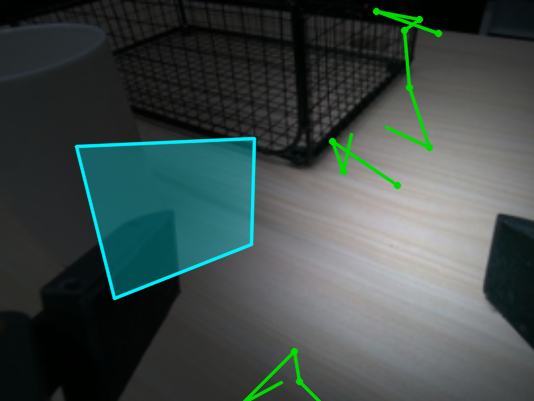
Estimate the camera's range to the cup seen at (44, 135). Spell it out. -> one hundred forty-five millimetres
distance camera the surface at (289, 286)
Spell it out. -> one hundred seventy-seven millimetres
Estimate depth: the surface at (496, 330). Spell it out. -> one hundred forty-eight millimetres
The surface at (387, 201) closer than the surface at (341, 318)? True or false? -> false
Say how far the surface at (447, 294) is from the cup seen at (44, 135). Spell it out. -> one hundred eighty-four millimetres
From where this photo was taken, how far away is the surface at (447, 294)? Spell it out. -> one hundred sixty-four millimetres
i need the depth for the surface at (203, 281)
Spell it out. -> one hundred eighty-five millimetres
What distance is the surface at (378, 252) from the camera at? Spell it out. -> one hundred eighty-seven millimetres
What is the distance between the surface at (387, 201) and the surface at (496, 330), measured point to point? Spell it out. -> ninety millimetres
